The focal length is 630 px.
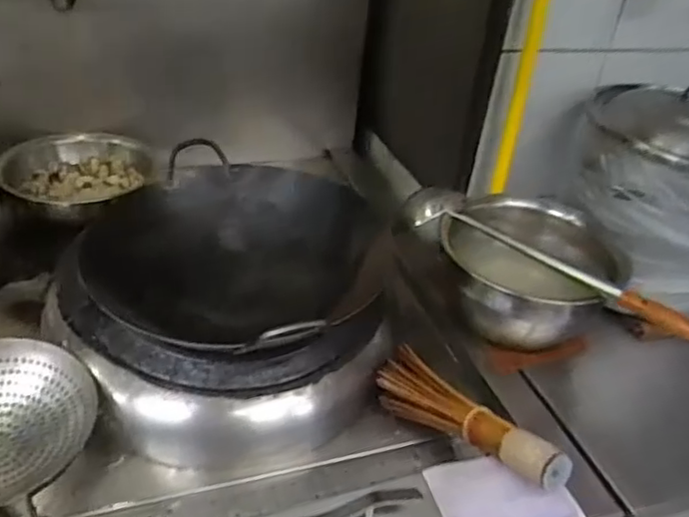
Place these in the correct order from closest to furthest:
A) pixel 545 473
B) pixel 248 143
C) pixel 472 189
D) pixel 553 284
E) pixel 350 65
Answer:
pixel 545 473, pixel 553 284, pixel 472 189, pixel 350 65, pixel 248 143

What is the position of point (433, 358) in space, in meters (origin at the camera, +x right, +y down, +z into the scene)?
(0.157, 0.177, 1.117)

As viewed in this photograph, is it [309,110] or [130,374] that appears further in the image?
[309,110]

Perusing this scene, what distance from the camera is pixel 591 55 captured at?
1366 mm

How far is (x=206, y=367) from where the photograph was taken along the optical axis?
2.721 feet

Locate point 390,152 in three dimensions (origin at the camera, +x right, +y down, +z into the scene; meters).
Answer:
(0.110, -0.253, 1.510)

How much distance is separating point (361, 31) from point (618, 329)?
2.935 feet

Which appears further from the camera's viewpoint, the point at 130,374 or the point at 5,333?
the point at 5,333

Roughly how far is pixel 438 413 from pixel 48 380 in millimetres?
514

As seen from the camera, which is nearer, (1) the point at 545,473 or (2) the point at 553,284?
(1) the point at 545,473

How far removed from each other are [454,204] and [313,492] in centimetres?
53.7

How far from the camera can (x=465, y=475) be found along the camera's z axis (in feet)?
2.513

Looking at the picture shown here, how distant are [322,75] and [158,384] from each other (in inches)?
40.18

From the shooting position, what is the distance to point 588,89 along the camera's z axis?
1.390m

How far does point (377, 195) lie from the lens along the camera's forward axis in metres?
1.585

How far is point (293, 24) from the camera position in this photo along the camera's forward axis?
1.570 meters

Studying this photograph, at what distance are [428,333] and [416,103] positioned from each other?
0.541 metres

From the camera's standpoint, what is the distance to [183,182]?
41.88 inches

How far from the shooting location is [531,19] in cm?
110.0

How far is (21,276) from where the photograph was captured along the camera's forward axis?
3.520 ft

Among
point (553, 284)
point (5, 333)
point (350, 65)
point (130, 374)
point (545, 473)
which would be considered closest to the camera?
point (545, 473)

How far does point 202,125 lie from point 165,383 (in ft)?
3.653

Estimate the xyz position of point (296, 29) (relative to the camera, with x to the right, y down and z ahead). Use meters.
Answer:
(-0.120, -0.569, 1.576)
